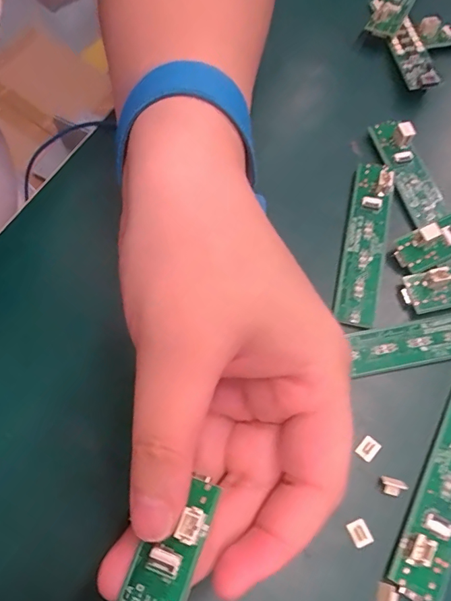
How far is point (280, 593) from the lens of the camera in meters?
0.146

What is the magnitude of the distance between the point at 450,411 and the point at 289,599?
0.088m

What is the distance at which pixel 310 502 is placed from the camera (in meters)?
0.120

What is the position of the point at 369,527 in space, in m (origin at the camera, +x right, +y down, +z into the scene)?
(0.050, 0.078, 0.153)

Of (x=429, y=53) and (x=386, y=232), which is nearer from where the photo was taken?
(x=386, y=232)

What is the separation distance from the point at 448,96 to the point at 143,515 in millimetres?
242

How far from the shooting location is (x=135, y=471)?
12.0 centimetres

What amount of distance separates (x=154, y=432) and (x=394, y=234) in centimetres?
13.9

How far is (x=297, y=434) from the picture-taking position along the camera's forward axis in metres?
0.123

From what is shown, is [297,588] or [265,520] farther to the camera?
[297,588]

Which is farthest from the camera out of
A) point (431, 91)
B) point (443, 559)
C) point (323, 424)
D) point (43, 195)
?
point (431, 91)

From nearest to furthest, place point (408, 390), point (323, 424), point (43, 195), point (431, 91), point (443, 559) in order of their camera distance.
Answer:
1. point (323, 424)
2. point (443, 559)
3. point (408, 390)
4. point (43, 195)
5. point (431, 91)

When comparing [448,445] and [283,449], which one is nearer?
[283,449]

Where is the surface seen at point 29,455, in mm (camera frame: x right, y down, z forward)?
(-80, 63, 181)

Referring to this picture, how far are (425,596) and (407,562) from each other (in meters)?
0.011

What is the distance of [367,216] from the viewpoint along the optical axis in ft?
0.673

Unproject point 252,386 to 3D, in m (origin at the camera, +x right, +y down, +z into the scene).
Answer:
(0.008, 0.025, 0.132)

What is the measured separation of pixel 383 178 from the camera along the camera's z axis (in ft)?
0.679

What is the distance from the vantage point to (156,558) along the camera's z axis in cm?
12.1

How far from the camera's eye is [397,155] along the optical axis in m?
0.220

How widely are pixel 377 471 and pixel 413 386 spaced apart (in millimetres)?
36

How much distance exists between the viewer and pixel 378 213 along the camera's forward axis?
0.206 m

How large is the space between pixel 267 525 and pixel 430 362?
97mm
